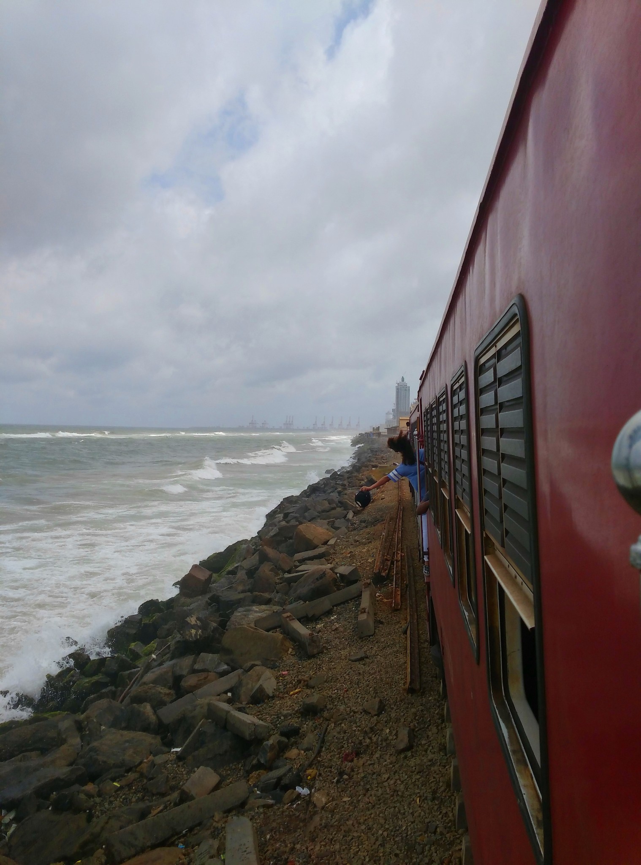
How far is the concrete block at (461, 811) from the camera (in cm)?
330.3
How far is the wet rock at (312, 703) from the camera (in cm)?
500.8
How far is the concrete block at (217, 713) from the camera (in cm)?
500.8
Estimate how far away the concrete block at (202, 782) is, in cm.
428.1
